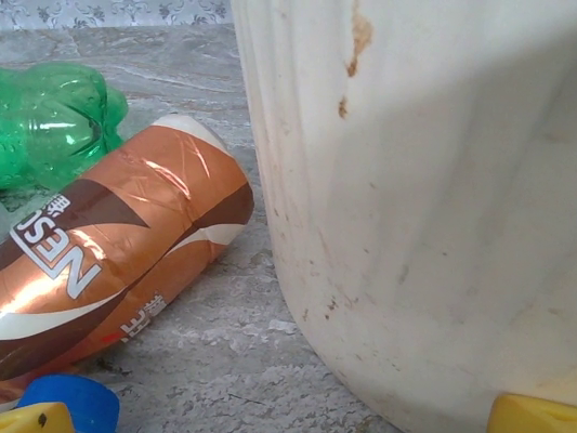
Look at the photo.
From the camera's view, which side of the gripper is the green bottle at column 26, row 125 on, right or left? Left
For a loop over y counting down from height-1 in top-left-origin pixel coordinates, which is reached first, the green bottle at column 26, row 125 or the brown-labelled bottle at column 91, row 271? The brown-labelled bottle
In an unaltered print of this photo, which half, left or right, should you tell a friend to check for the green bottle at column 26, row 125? Left
